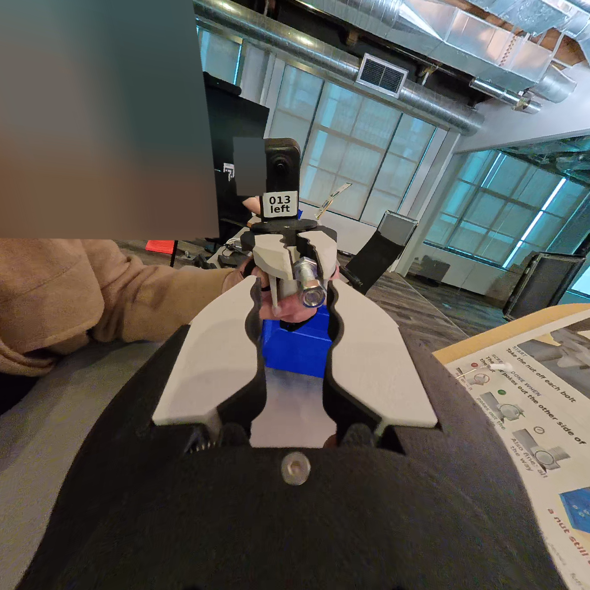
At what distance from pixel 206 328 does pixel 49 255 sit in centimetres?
28.5

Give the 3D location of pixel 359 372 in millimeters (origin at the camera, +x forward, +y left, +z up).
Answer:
(75, -20, -24)

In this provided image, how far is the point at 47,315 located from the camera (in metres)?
0.27

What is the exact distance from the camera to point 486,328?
385.1cm

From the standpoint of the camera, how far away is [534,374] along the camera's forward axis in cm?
25.2

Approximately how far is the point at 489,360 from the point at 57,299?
1.616 ft

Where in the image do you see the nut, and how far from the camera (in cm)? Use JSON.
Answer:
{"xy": [314, 295], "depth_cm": 15.4}

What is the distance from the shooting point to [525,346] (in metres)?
0.28

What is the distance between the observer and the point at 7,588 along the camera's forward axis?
0.19m

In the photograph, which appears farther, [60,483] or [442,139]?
[442,139]

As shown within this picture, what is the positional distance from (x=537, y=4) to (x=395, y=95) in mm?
1962

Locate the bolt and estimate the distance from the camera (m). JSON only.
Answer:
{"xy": [303, 271], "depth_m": 0.168}

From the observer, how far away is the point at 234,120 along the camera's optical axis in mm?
3425

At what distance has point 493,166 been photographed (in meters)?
4.84

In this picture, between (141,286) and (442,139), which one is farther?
(442,139)

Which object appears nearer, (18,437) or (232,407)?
(232,407)

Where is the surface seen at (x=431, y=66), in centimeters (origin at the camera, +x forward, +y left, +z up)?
(360.2, -198.3, 332.4)

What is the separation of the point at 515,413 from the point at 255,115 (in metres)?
4.18

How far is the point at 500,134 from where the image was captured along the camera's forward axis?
3561mm
